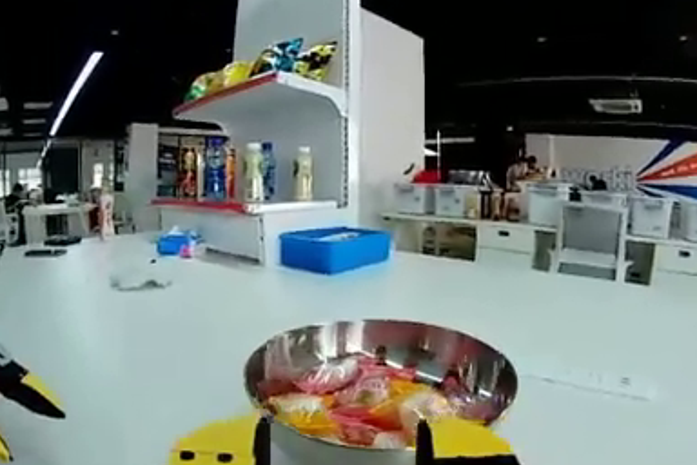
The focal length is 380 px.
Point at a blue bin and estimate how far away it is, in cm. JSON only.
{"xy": [322, 251], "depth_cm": 94.6}
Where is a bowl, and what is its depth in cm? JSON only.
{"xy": [436, 351], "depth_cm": 33.5}
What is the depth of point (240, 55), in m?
1.574
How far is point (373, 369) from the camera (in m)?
0.304
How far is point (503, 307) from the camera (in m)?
0.673
